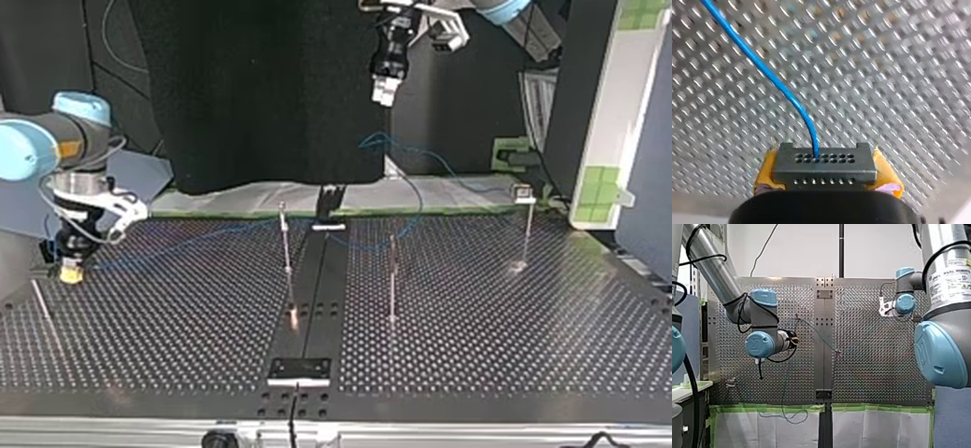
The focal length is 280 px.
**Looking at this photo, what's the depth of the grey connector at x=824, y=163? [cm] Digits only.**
12.5

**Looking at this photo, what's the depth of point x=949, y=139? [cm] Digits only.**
30.4

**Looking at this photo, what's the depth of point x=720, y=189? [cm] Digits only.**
38.5

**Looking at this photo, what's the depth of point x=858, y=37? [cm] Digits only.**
23.3

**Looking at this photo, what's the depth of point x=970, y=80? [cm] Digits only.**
25.5

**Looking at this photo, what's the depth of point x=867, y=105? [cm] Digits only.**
27.9

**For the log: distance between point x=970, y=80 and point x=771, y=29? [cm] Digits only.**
18.0

